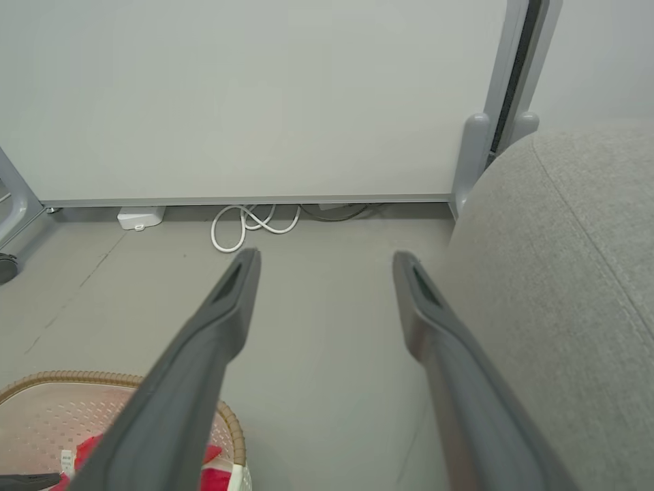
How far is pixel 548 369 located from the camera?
18.3 cm

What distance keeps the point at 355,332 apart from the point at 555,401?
0.384 metres

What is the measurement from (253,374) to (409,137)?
1.557ft

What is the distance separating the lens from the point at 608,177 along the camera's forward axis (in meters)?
0.218

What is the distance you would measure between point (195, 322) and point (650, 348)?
0.190 metres

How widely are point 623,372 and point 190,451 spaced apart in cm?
18.3

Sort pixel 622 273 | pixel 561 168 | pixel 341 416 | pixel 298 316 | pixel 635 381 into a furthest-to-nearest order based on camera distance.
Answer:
pixel 298 316 → pixel 341 416 → pixel 561 168 → pixel 622 273 → pixel 635 381

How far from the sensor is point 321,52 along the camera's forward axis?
50.6 cm

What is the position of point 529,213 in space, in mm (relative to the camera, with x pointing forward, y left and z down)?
(243, -151, -24)

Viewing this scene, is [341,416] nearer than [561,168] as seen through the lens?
No

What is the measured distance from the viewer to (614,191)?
20.7 centimetres

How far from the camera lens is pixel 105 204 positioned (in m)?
0.749

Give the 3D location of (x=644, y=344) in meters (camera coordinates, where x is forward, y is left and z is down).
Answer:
(0.145, -0.145, 0.046)

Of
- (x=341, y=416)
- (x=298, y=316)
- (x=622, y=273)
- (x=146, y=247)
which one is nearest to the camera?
(x=622, y=273)

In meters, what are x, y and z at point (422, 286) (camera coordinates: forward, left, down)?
(0.090, -0.026, 0.011)

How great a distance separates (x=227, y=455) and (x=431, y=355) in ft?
1.270

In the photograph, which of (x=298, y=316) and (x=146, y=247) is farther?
(x=146, y=247)

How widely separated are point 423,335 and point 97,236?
2.924 feet

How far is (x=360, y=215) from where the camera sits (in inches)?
30.03

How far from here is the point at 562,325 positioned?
183 millimetres

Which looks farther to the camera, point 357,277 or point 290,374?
point 357,277

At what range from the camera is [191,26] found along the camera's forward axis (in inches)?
19.35

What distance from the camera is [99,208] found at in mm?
855
